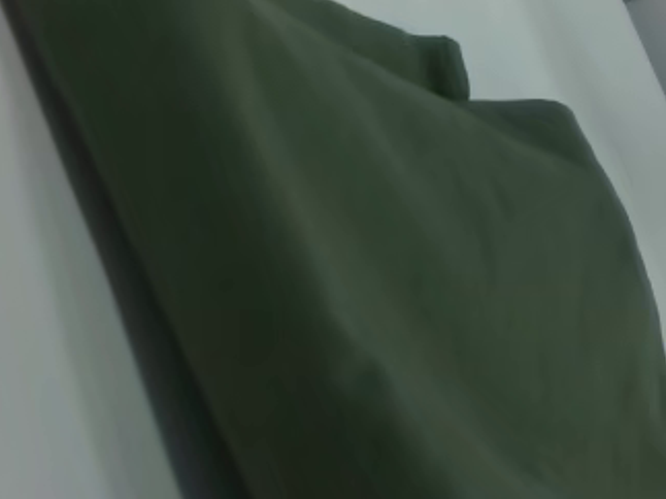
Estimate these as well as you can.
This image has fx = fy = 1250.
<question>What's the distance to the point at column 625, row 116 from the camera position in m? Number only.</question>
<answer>0.654</answer>
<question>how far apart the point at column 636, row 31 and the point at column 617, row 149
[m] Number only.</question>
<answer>0.243</answer>
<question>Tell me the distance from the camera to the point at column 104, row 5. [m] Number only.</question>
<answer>0.260</answer>
